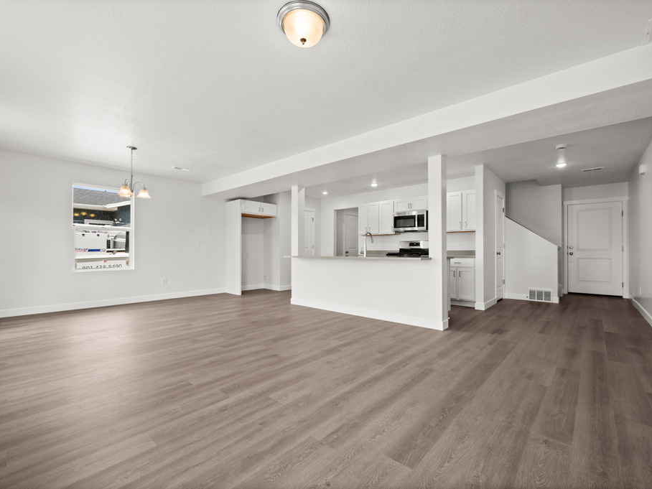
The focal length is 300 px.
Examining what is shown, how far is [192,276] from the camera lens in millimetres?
7388

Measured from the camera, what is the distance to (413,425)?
1886 mm

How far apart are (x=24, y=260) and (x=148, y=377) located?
4.49 metres

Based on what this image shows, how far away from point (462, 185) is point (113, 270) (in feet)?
24.1

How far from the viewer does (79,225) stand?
582cm

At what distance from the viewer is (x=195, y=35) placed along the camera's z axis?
2345 mm

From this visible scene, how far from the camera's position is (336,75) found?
9.36 ft

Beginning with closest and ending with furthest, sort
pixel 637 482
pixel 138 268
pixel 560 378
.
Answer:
pixel 637 482 < pixel 560 378 < pixel 138 268

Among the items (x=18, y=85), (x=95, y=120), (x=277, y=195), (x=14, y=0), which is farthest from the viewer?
(x=277, y=195)

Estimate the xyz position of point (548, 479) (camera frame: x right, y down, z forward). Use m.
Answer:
(1.06, 1.12, 1.43)

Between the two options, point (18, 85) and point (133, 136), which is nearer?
point (18, 85)

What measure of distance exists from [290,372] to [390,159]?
127 inches

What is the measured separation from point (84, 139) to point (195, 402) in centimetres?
443

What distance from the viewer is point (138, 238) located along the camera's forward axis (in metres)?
6.51

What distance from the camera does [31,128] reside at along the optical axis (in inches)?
165

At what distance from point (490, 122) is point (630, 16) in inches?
46.2

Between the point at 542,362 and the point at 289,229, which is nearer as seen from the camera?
the point at 542,362

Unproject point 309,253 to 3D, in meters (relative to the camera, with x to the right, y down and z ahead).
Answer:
(-0.45, 0.25, 8.76)

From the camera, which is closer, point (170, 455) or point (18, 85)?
point (170, 455)

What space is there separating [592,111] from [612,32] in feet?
2.65

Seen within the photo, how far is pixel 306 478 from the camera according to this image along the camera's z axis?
4.76 feet

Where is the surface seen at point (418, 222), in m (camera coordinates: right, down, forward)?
(2.11, -0.50, 6.81)

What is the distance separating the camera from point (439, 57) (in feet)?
8.39
